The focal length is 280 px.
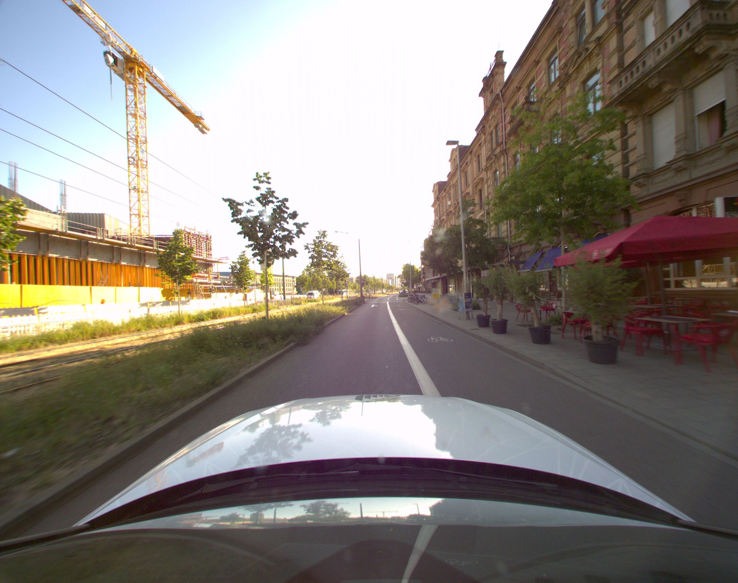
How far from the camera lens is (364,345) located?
8.05m

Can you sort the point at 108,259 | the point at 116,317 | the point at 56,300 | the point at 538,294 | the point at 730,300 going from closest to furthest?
the point at 538,294 < the point at 730,300 < the point at 116,317 < the point at 56,300 < the point at 108,259

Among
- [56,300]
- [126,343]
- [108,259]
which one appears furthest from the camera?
[108,259]

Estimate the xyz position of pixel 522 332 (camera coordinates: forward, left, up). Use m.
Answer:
(8.60, -4.60, -1.32)

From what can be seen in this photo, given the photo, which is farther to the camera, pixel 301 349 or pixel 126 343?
pixel 126 343

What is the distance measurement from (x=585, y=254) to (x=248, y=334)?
8583mm

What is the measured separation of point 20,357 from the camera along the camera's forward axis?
835cm

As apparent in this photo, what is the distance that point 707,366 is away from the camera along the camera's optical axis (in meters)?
4.50

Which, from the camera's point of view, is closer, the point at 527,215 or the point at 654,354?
the point at 654,354

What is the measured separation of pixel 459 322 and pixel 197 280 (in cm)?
3647

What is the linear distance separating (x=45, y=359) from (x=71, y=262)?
2639 cm

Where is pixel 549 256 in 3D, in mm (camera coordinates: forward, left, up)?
(16922, -10743, 2027)

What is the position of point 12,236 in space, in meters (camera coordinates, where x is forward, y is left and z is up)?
(10.09, 13.21, 1.93)

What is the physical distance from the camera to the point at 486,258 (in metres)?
18.1

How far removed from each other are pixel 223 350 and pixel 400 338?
511 centimetres

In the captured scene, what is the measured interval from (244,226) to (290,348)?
4.80 m

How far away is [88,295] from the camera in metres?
20.2

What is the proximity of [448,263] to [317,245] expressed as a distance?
46.6ft

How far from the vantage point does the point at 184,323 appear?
17.1m

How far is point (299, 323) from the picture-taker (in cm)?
892

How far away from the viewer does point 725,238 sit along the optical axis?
4614mm

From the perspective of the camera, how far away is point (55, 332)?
34.6ft

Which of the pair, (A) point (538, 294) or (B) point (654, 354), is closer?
(B) point (654, 354)
